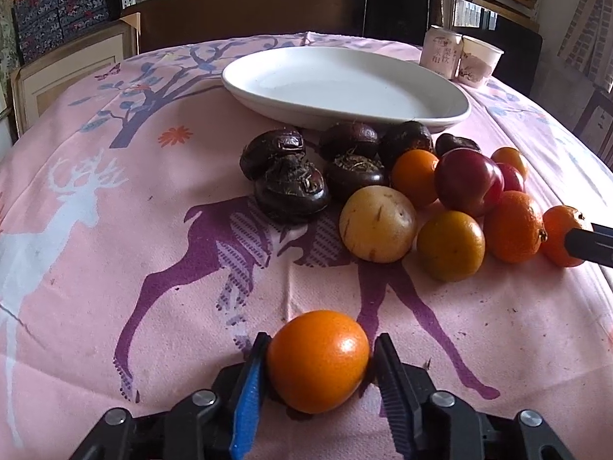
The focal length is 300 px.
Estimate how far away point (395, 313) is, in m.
0.142
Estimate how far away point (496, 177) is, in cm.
14.1
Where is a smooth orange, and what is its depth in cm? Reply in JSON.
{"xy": [318, 360], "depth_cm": 9.4}
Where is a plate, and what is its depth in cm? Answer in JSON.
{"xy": [346, 87], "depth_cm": 30.0}
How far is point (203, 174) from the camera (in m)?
0.194
